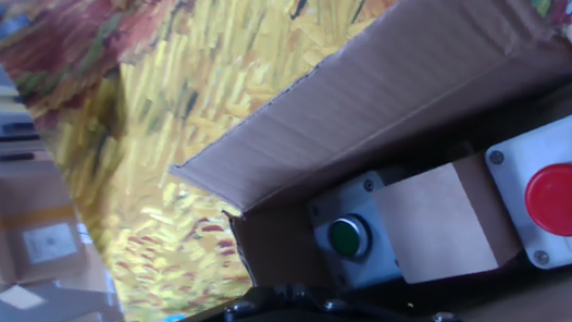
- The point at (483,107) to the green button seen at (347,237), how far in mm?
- 116 mm.
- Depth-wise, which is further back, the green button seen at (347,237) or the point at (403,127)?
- The green button seen at (347,237).
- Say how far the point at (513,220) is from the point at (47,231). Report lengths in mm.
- 1590 mm.
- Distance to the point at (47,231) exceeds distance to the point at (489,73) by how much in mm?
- 1372 mm.
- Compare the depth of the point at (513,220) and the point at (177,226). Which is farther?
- The point at (177,226).
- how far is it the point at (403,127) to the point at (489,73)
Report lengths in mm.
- 53 mm.
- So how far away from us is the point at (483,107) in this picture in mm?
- 276 mm.
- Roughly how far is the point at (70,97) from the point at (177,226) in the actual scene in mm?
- 202 mm.
